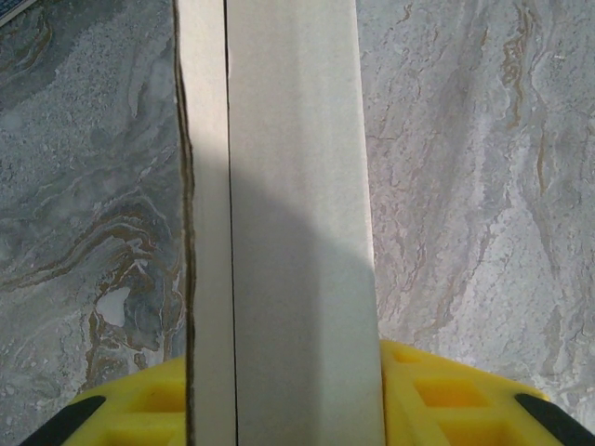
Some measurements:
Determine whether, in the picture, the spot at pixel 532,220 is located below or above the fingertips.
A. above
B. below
A.
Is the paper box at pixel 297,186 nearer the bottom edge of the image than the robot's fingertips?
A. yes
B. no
B.
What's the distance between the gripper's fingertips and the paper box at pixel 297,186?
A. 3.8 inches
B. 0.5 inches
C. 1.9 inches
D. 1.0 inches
C.
